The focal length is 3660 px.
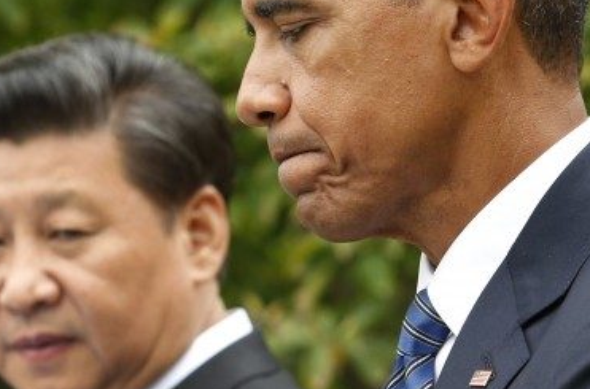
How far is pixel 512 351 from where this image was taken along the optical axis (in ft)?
13.4

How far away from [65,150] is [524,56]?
2.79m

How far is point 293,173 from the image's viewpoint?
4399 millimetres

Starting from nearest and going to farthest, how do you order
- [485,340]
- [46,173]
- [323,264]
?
[485,340] < [46,173] < [323,264]

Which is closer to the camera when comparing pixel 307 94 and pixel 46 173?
pixel 307 94

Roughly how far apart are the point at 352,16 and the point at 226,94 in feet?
18.6

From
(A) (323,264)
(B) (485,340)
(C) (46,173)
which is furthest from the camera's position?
(A) (323,264)

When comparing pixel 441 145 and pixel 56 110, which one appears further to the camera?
pixel 56 110

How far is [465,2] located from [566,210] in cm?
27

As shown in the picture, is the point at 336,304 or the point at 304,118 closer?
the point at 304,118

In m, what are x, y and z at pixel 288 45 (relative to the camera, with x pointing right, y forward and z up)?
(-0.01, 4.40, 0.18)

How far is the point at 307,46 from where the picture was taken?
4346 millimetres

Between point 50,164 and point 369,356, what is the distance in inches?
97.9

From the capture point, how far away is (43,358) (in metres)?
6.83

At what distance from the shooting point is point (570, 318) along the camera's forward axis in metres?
3.98

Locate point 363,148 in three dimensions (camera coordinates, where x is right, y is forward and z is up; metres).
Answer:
(0.08, 4.30, 0.05)

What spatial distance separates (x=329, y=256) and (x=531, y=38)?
515 cm

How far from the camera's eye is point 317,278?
31.1 feet

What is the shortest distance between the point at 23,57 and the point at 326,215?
2.99m

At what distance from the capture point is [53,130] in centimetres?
709

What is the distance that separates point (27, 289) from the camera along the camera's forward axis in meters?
6.78

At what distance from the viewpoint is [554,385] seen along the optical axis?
3.85 m

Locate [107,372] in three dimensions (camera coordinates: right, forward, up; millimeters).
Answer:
(-349, 6829, -332)
